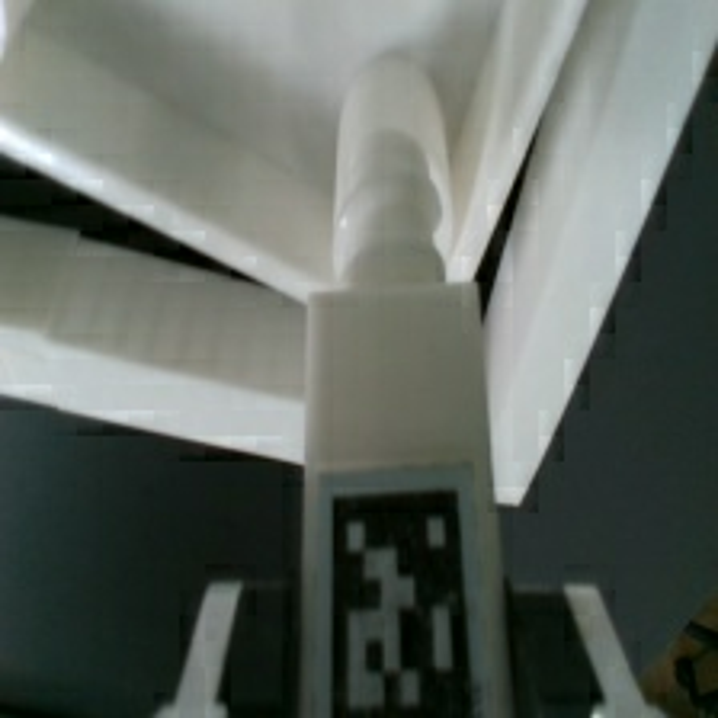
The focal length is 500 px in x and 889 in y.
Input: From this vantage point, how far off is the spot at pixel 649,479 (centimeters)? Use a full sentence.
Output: From the lens, the spot at pixel 649,479 is about 23.4 cm away.
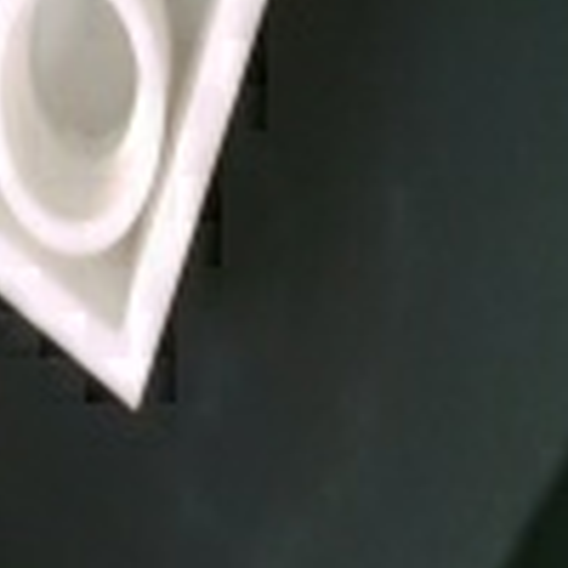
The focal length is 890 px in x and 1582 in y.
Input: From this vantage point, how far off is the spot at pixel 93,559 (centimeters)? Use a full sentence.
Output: From the lens, the spot at pixel 93,559 is about 20.7 cm away.
